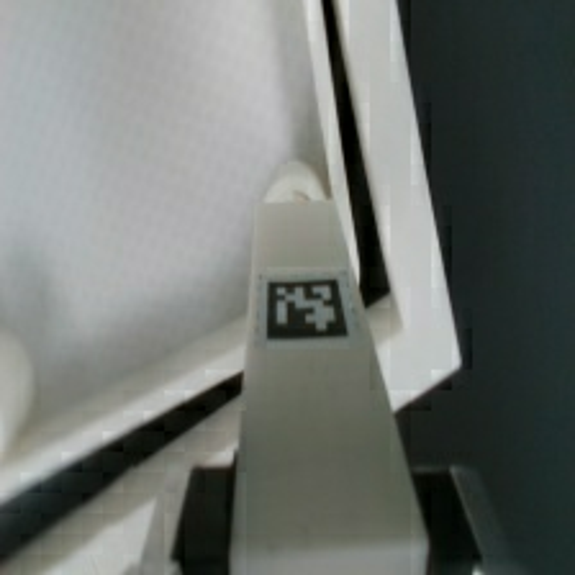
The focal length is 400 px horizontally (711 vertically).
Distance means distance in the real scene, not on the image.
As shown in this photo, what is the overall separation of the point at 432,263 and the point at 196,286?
0.372ft

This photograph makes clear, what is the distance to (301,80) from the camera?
18.9 centimetres

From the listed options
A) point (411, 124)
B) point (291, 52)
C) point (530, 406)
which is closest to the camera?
point (411, 124)

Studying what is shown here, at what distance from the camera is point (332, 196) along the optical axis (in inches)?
7.61

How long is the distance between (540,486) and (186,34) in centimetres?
22.4

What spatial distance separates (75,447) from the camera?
0.195 meters

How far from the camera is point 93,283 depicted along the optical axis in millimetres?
208

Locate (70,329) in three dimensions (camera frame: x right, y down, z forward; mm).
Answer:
(-115, 14, 212)

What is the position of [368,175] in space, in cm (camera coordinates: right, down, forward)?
(3.2, -2.5, 16.9)

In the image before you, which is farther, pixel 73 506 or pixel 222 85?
pixel 73 506

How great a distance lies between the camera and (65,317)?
0.211m

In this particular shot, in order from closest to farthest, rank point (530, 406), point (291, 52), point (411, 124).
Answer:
point (411, 124) → point (291, 52) → point (530, 406)

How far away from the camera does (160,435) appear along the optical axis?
0.211 m

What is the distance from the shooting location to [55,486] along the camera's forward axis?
0.715 ft

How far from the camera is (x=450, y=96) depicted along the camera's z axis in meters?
0.189

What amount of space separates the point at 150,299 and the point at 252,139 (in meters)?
0.070

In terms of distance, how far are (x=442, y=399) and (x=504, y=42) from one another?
0.332 ft

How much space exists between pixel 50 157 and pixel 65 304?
0.042 m

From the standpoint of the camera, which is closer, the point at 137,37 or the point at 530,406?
the point at 137,37

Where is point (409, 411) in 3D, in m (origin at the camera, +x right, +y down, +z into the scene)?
(0.062, 0.038, 0.214)

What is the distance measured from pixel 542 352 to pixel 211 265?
0.558 feet

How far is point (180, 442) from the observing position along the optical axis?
0.204 m

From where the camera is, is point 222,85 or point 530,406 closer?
point 222,85
